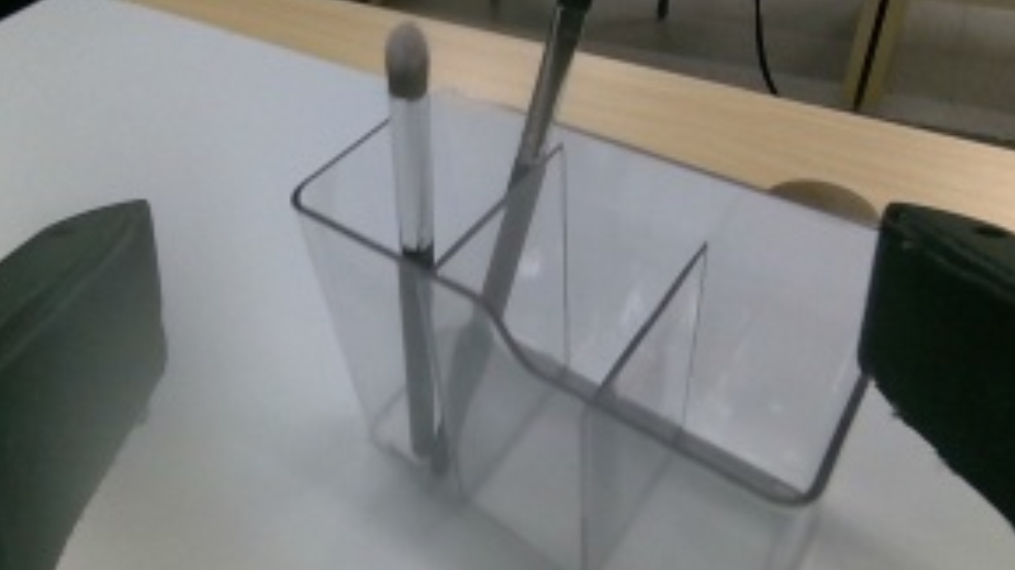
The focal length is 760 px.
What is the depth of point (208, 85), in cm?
43.8
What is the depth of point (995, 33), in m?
1.599
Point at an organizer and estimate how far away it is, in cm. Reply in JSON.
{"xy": [579, 340], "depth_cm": 24.1}
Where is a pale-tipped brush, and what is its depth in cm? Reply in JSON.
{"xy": [407, 236], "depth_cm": 16.6}
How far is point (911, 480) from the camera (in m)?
0.213
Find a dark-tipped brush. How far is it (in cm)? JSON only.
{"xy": [540, 138], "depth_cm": 19.4}
